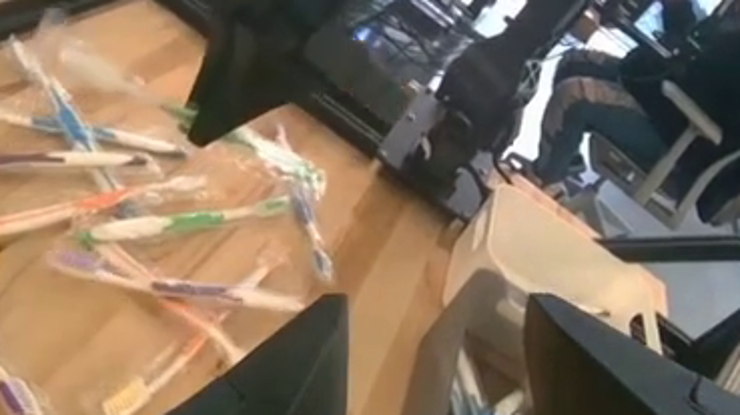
Which is at a greater distance from the camera, pixel (39, 273) or pixel (664, 17)? Answer in a sentence.
=> Between pixel (39, 273) and pixel (664, 17), the one lying at greater depth is pixel (664, 17).
Which sits in front relative to the camera, pixel (738, 163) or pixel (43, 115)? Answer in a sentence.
=> In the comparison between pixel (738, 163) and pixel (43, 115), the closer to the camera is pixel (43, 115).
the depth at pixel (648, 65) in cm? Answer in a sentence.
=> The depth of pixel (648, 65) is 212 cm.
Quick one: depth of pixel (137, 365) in cm? Answer in a sentence.
=> Measured from the camera, pixel (137, 365) is 40 cm away.
How far is pixel (434, 9) from pixel (664, 17) in cm? Answer in a sentence.
=> In the real scene, pixel (434, 9) and pixel (664, 17) are separated by 107 cm, point to point.
How far is it from pixel (39, 273) over to pixel (648, 65) in cm? Answer in a sentence.
=> Going straight from pixel (39, 273) to pixel (648, 65) covers 211 cm.
What distance is pixel (434, 9) from the camera at in cm? Answer in a sentence.
=> In this image, the depth of pixel (434, 9) is roughly 287 cm.
